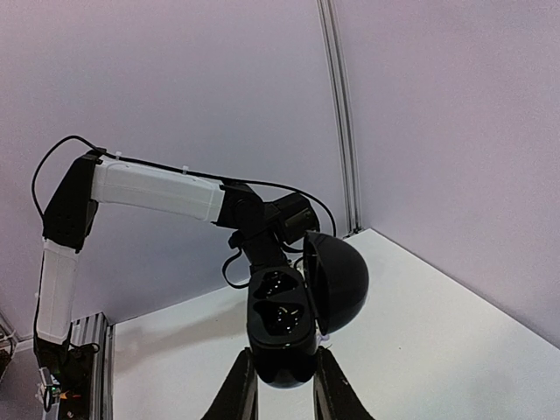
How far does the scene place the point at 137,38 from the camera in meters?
0.482

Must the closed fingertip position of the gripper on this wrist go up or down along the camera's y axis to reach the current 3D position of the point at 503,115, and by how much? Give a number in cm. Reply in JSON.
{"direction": "up", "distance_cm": 19.3}

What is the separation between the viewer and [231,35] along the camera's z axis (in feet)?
1.827

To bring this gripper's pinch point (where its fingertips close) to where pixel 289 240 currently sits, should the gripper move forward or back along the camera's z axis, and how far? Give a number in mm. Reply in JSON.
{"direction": "forward", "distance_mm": 366}

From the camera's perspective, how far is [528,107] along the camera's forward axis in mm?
303

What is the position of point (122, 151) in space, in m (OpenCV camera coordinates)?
(-0.325, -0.118, 0.547)

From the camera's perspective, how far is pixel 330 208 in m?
0.807

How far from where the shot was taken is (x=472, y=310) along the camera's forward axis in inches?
17.92

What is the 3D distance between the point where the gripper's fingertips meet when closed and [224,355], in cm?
45.6

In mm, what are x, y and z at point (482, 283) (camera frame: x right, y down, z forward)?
(387, 142, 473)

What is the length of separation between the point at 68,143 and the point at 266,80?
447mm

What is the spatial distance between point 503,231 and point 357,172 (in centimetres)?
42.0

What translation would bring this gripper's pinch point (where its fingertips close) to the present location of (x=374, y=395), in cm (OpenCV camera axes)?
(13.6, 21.9, 27.1)

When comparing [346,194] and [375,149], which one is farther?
[346,194]

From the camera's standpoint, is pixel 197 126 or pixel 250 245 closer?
pixel 250 245

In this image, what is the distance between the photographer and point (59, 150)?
1.593ft

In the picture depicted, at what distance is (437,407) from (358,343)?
0.584 feet

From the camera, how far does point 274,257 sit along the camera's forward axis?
0.468 metres

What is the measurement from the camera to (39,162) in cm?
47.3

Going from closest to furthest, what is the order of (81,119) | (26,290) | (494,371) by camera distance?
1. (494,371)
2. (81,119)
3. (26,290)

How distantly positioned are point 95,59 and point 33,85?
0.473 ft

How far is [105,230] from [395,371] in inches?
24.76

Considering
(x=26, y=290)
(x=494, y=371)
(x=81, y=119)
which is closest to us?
(x=494, y=371)

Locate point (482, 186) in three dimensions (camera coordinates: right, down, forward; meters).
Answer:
(0.342, -0.038, 0.428)

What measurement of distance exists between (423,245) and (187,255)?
54.4 cm

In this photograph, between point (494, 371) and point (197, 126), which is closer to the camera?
point (494, 371)

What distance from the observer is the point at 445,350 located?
0.399 metres
